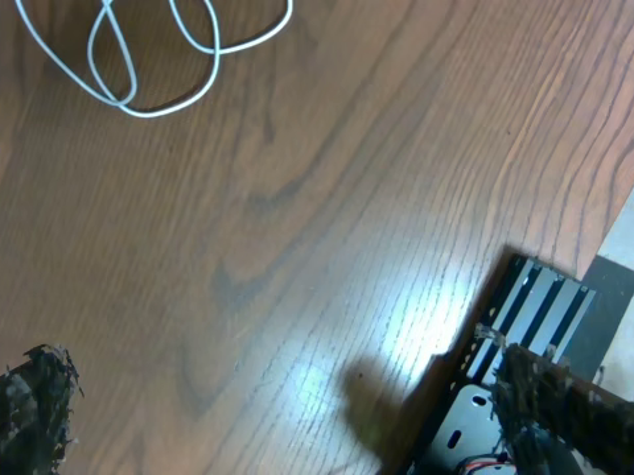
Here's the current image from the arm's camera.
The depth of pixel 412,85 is 33.3 cm.
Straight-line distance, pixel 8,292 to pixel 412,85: 35.7 cm.
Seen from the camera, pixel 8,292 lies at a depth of 31.8 cm.
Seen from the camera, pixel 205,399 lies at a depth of 34.4 cm.
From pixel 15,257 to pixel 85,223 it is 6.4 cm.
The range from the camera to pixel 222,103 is 31.9 cm.
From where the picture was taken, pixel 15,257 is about 31.5 cm away.
